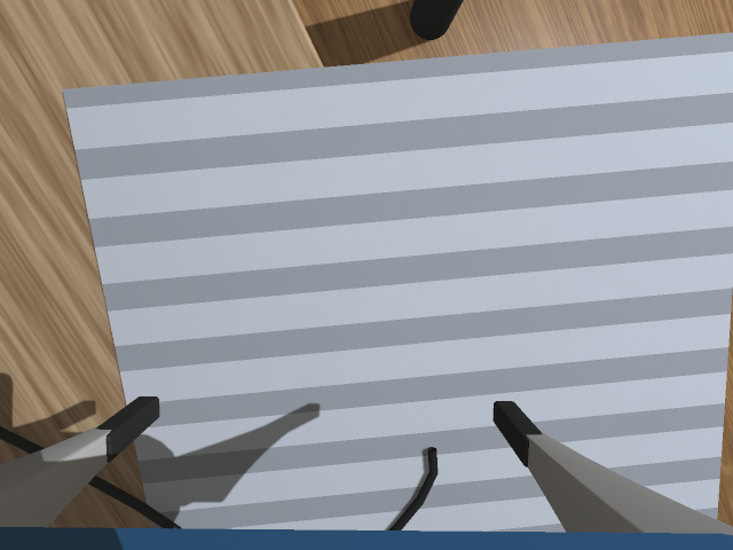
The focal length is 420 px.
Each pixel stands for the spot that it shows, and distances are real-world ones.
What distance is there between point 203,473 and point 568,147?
0.833ft

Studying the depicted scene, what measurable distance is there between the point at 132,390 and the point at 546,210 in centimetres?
23.1

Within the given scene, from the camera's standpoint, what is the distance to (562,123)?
0.655 feet

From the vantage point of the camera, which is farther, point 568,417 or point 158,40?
point 568,417

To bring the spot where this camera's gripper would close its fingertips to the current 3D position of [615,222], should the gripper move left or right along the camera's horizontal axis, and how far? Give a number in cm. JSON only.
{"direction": "right", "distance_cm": 13.8}

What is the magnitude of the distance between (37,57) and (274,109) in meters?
0.109

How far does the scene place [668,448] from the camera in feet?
0.760

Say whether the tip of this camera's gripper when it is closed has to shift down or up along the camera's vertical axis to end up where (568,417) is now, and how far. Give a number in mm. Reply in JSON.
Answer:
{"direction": "down", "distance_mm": 35}

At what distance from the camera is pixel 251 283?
208 mm

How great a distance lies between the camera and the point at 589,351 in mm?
220

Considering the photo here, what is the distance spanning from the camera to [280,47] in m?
0.192

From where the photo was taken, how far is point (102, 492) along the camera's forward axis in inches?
8.95

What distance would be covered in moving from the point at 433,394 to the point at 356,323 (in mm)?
57

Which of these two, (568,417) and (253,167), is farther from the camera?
(568,417)

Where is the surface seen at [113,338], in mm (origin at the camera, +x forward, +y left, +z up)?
(211, 128, -32)

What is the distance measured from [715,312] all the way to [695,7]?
1.079 metres

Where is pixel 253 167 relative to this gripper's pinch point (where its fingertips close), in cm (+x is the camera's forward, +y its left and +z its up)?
(6.7, 4.2, 9.4)

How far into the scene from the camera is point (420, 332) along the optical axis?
21.6 cm

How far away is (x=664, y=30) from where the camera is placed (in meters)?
0.926

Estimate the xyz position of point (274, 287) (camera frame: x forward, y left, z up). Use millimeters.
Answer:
(209, 46, -6)

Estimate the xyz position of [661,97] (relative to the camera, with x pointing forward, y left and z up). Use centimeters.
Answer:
(19.9, -14.1, 8.5)

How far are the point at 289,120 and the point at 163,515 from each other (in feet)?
0.725

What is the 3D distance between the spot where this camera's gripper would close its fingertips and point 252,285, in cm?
9.6

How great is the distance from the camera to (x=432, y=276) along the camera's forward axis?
0.691 ft
